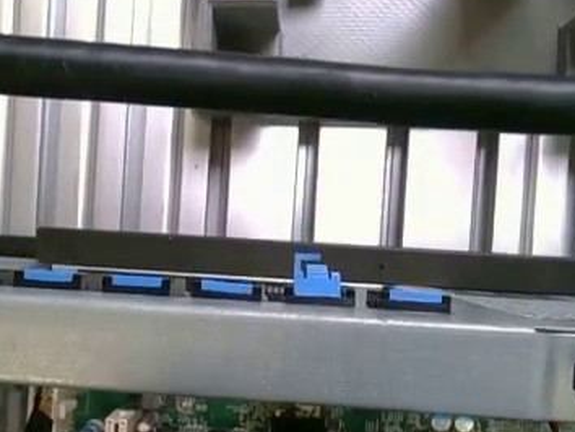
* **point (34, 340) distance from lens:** 11.4 cm
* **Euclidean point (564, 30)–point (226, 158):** 15.3 cm
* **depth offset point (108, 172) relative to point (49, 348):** 17.3 cm
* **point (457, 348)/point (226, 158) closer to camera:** point (457, 348)
